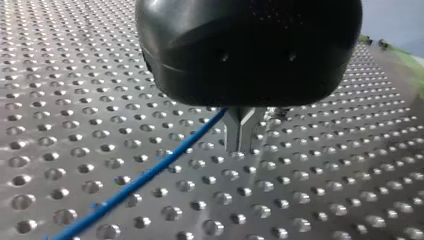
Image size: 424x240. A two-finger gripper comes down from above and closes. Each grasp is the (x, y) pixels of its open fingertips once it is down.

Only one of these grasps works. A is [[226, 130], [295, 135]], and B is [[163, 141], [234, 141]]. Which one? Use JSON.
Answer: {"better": "B", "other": "misses"}

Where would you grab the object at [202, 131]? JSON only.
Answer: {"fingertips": [[183, 121], [212, 166]]}

